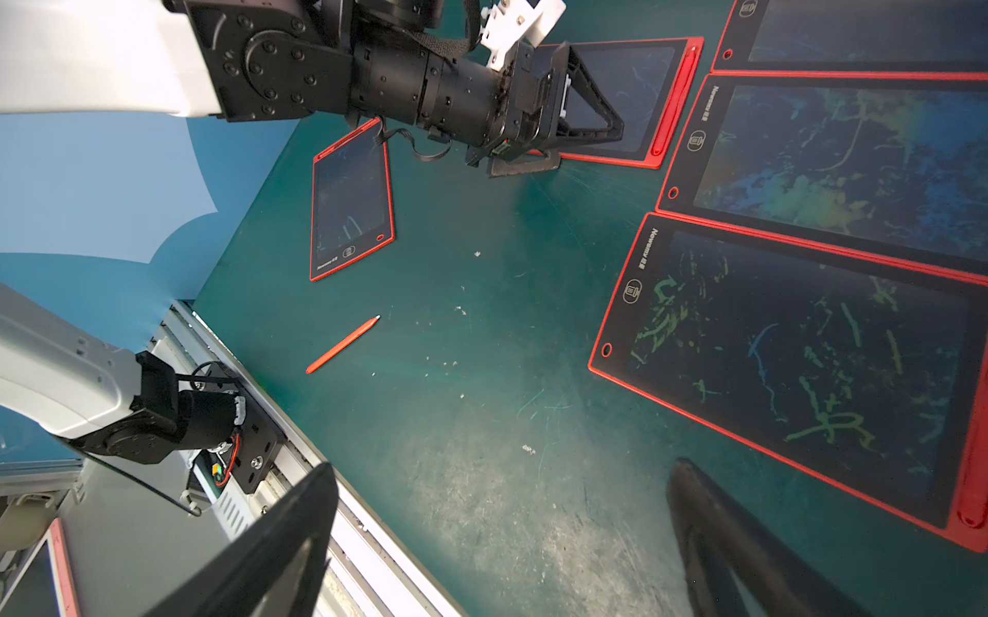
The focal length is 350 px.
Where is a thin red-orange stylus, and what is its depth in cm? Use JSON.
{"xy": [358, 332], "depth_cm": 41.9}
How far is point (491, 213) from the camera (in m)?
0.40
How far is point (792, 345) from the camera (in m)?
0.25
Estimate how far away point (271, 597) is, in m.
0.08
